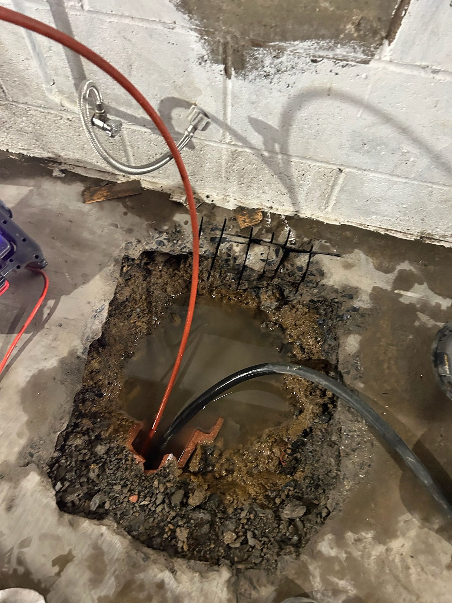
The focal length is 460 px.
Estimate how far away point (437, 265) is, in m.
0.831
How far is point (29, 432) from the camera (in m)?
0.678
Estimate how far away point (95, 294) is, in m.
0.786
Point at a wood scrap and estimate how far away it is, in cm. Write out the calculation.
Location: (112, 191)
Edge pixels: (83, 196), (141, 186)
Size in pixels = sqrt((141 - 83)^2 + (196 - 186)^2) = 59 px
Real size: about 11.5 cm
Distance = focal length * real size / size in pixels = 460 * 11.5 / 59 = 89.7 cm
